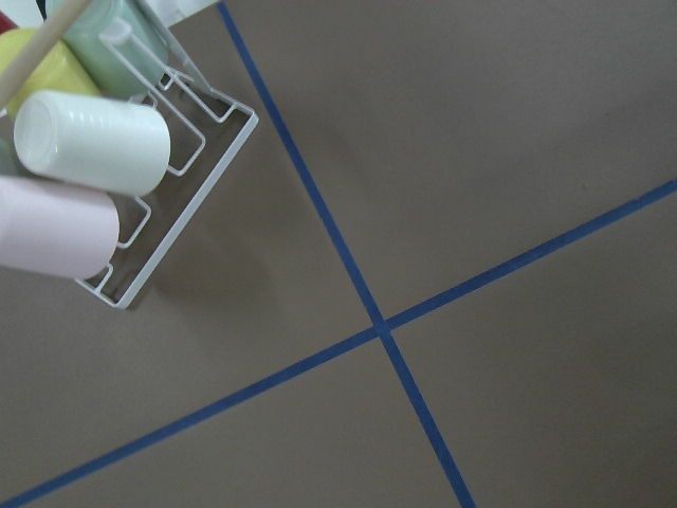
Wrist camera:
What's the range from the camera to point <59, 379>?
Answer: 0.450 meters
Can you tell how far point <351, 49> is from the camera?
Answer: 0.486 meters
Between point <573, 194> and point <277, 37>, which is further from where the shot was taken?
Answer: point <277, 37>
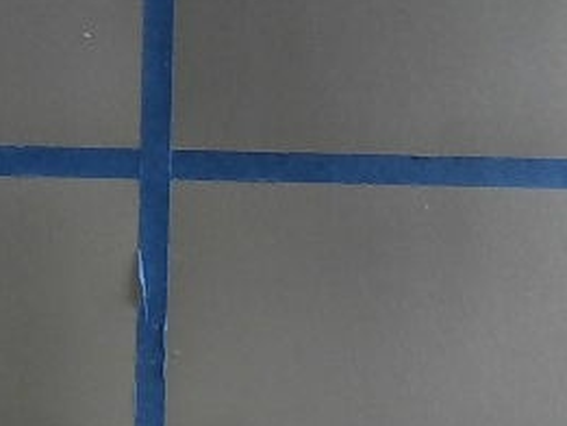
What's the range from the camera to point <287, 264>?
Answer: 0.333 meters
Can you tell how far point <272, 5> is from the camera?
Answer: 0.341 meters
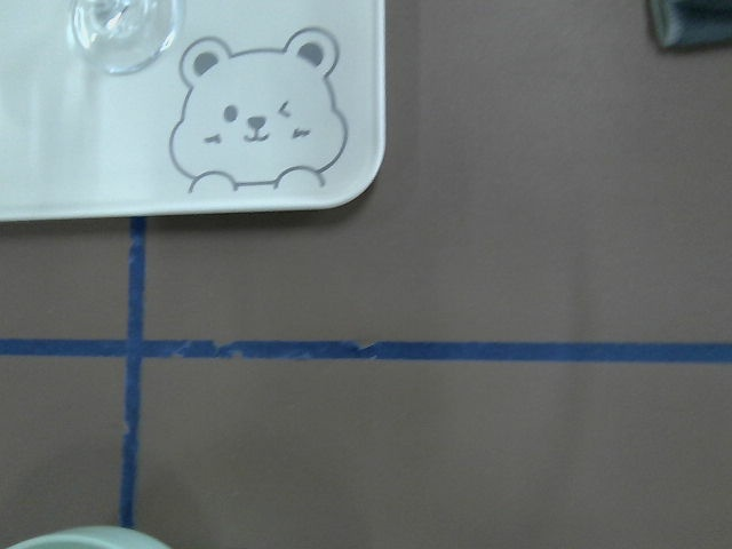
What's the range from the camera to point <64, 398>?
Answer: 0.313 meters
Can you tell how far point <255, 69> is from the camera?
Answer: 0.310 meters
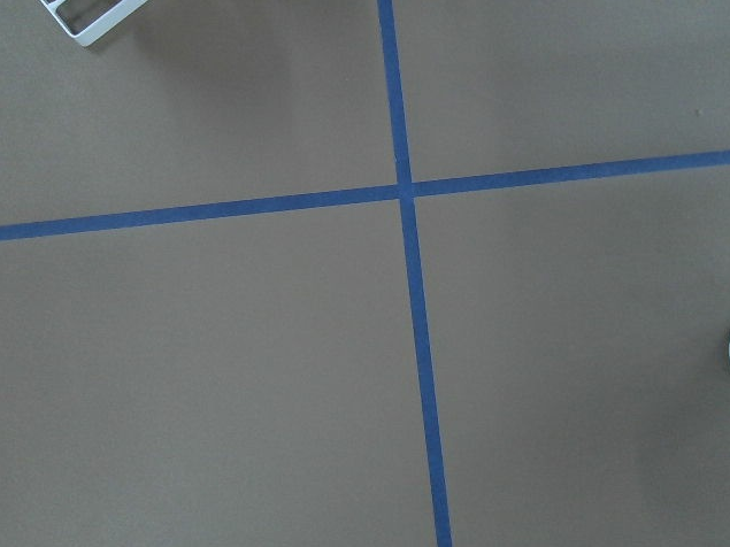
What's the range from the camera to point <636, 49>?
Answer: 0.367 meters
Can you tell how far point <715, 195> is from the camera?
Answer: 0.366 meters
